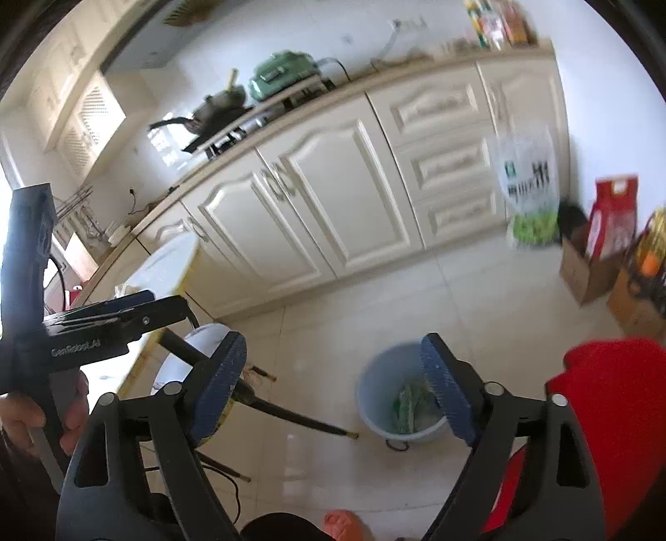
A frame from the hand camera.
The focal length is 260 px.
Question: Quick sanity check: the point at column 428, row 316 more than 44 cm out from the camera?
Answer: Yep.

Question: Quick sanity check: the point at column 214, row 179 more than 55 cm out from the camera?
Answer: Yep.

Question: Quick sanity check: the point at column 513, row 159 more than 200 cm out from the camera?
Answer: Nope.

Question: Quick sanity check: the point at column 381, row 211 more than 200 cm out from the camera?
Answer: Nope.

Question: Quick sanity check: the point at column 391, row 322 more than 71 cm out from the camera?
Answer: Yep.

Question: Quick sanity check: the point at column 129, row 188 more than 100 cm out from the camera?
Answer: Yep.

